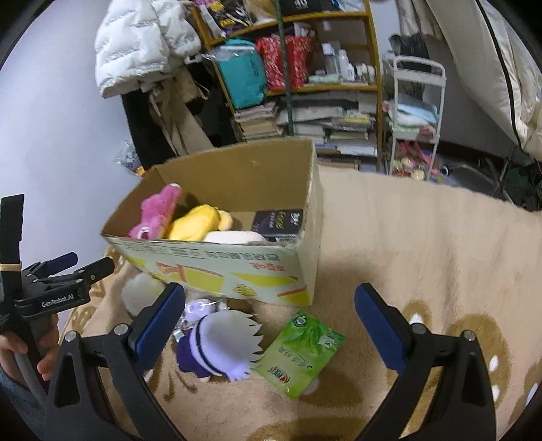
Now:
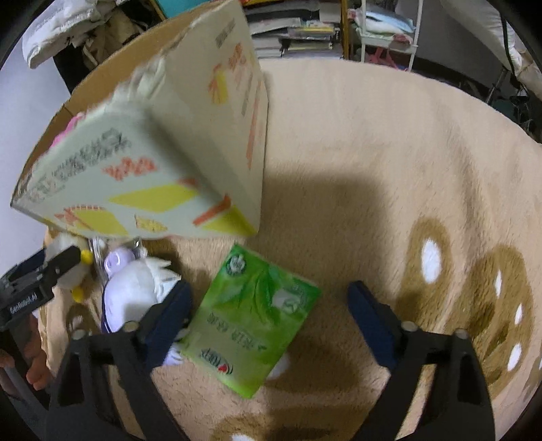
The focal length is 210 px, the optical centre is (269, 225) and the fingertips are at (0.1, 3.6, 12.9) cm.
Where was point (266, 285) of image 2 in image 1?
[316, 332]
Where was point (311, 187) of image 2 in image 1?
[345, 278]
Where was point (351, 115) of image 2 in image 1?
[376, 229]
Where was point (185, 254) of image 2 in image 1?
[259, 311]
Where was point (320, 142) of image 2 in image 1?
[354, 249]
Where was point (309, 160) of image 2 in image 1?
[346, 261]
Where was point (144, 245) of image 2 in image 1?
[224, 301]
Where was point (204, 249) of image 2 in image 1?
[274, 310]
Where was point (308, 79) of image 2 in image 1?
[350, 195]
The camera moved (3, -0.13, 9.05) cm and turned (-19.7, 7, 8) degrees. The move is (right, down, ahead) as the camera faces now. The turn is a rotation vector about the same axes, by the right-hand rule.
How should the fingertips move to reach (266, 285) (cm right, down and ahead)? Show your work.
Match in image 1: (316, 332)
Lens distortion: too large to triangulate
Estimated depth ~ 10.0 cm
Right of the camera ~ -0.2 cm
Down from the camera ~ 3.0 cm
From the fingertips = (right, down, depth) - fingertips = (-0.2, 3.0, 10.0) - (0.1, 3.6, 12.9) = (-0.3, -0.6, -2.9) cm
Would the fingertips close on that exact spot? maybe
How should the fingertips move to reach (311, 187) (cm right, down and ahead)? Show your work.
Match in image 1: (345, 278)
Lens distortion: small
Corrected for the turn = (345, 278) rotated by (19.7, -7, -8) degrees = (317, 196)
Shift in y = 196 - 187 = 9 px, too small to triangulate
Estimated depth ~ 14.1 cm
Right of the camera = (x - centre x) * depth / focal length = (311 - 269) * 14.1 / 210 = 2.8 cm
Down from the camera = (y - centre y) * depth / focal length = (187 - 225) * 14.1 / 210 = -2.6 cm
From the fingertips = (right, down, depth) - fingertips = (2.8, -2.6, 14.1) - (0.1, 3.6, 12.9) = (2.7, -6.2, 1.2) cm
Would the fingertips close on that exact spot? no
